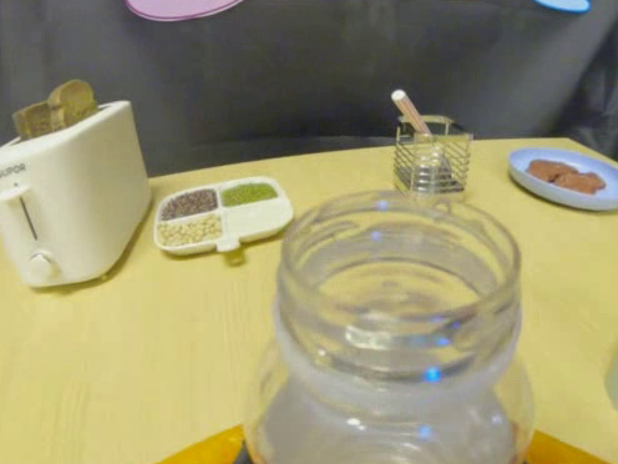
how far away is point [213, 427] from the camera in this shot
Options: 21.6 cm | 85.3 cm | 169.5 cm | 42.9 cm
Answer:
21.6 cm
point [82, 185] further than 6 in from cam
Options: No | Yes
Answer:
Yes
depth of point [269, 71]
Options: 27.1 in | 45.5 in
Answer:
27.1 in
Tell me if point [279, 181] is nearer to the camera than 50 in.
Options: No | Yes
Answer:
Yes
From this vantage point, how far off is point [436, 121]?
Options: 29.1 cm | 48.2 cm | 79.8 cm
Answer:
48.2 cm
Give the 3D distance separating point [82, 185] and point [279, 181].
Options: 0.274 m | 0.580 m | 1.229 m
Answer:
0.274 m
